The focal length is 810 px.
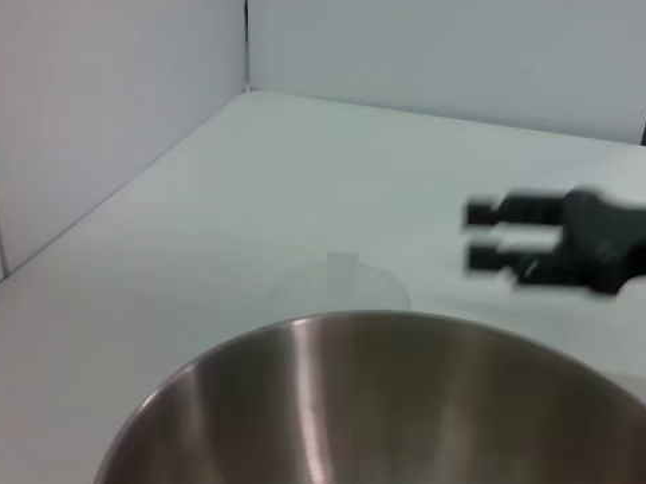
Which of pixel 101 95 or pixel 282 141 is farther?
pixel 282 141

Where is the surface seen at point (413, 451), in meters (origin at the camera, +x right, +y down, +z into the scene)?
(0.043, 0.100, 0.392)

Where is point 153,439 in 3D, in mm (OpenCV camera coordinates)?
(-67, 78, 322)

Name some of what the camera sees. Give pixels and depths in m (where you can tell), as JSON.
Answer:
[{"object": "clear grain cup", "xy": [337, 284]}, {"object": "wall", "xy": [78, 85], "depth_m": 0.579}, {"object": "bowl", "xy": [414, 420], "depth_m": 0.392}]

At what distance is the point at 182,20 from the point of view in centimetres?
70.5

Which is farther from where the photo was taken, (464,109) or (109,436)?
(464,109)

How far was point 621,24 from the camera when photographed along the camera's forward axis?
736mm

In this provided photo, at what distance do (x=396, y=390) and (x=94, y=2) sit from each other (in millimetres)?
363

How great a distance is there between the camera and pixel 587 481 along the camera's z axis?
0.35m

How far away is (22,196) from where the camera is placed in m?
0.55

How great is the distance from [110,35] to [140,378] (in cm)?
27.6

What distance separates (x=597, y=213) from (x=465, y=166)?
0.29m

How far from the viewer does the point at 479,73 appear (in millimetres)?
791

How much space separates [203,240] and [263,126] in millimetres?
217

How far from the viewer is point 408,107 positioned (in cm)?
82.7

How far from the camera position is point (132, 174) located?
676mm

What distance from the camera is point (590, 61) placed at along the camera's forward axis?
757mm
